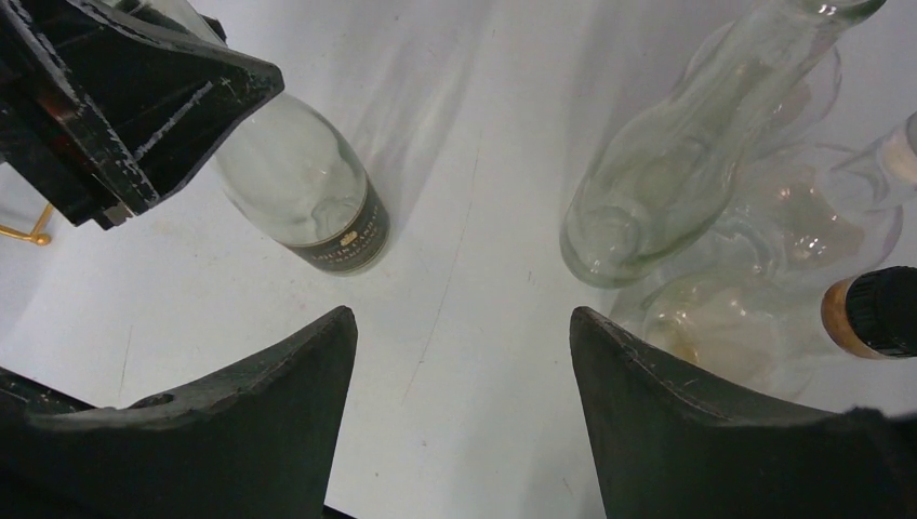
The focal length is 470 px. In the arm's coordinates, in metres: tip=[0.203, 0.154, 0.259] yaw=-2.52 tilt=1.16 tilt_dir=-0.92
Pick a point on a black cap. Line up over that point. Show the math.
Black cap: at (884, 291)
Going straight down, the gripper lands at: (487, 363)
Offset right in the picture ≈ 0.137 m
Offset up in the picture ≈ 0.005 m
Picture right, in the arm's axes = (cos(yaw), sin(yaw)) = (cos(-2.52), sin(-2.52)) = (-0.813, -0.582)
Picture up, in the arm's axes = (-sin(yaw), cos(yaw)) = (0.582, -0.813)
Move = offset right × picture right + offset up × picture up = 0.137 × (-0.813, -0.582) + 0.005 × (0.582, -0.813) = (-0.108, -0.084) m
Target = tip + move = (0.203, 0.154) + (-0.108, -0.084) = (0.095, 0.070) m
Distance to move = √((-0.108)² + (-0.084)²) = 0.137 m
Lined up before moving (within 0.02 m)? 0.137 ≥ 0.02, so no
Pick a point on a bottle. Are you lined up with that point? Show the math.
Bottle: at (654, 194)
Going straight down, the gripper lands at: (487, 363)
Offset right in the picture ≈ 0.100 m
Offset up in the picture ≈ 0.080 m
Picture right, in the arm's axes = (cos(yaw), sin(yaw)) = (cos(-2.52), sin(-2.52)) = (-0.813, -0.582)
Picture up, in the arm's axes = (-sin(yaw), cos(yaw)) = (0.582, -0.813)
Move = offset right × picture right + offset up × picture up = 0.100 × (-0.813, -0.582) + 0.080 × (0.582, -0.813) = (-0.035, -0.123) m
Target = tip + move = (0.203, 0.154) + (-0.035, -0.123) = (0.168, 0.031) m
Distance to move = √((-0.035)² + (-0.123)²) = 0.128 m
Lined up (within 0.02 m)? 0.128 ≥ 0.02, so no
